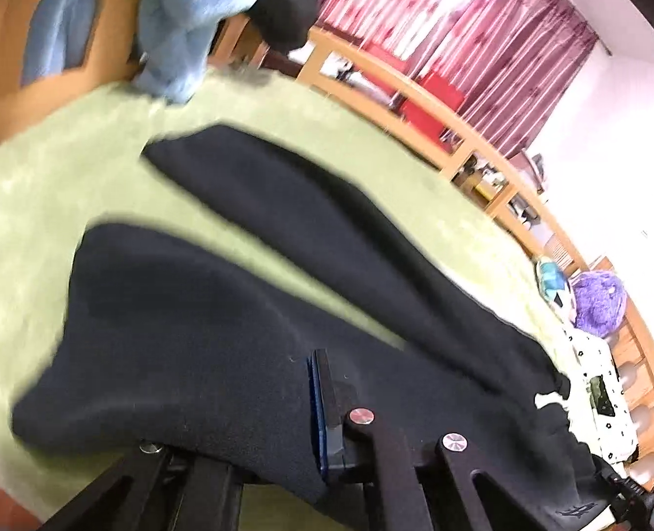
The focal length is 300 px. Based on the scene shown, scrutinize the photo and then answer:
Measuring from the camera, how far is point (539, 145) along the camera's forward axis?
208.2 centimetres

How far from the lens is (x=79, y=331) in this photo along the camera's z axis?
0.136 m

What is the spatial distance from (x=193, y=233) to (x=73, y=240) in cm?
12.2

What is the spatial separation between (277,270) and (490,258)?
29.78 inches

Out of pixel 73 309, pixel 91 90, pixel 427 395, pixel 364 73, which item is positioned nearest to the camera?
pixel 73 309

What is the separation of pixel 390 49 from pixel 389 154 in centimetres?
161.4

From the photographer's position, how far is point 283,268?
1.048 feet

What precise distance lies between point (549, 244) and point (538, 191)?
61.3 centimetres

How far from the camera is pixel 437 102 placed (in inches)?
37.44

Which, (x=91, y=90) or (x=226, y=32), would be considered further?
(x=226, y=32)

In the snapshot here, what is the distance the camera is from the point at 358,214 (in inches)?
17.04

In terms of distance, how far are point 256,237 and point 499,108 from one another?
2.604 m

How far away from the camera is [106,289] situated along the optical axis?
0.158 m

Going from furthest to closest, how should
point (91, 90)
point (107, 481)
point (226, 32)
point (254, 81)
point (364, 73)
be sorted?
point (364, 73), point (254, 81), point (226, 32), point (91, 90), point (107, 481)

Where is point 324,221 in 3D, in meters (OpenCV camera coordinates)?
(-0.003, -0.059, 0.400)

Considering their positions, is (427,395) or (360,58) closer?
(427,395)

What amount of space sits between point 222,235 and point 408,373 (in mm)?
244

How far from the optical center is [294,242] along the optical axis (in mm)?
339

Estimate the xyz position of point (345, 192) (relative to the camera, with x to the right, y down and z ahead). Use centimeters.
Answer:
(2.9, -11.0, 44.7)

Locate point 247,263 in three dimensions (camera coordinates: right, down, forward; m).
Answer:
(-0.079, -0.002, 0.295)

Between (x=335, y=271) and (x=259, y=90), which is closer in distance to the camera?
(x=335, y=271)

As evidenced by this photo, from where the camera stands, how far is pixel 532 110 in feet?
6.296

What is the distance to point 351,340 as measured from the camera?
284mm
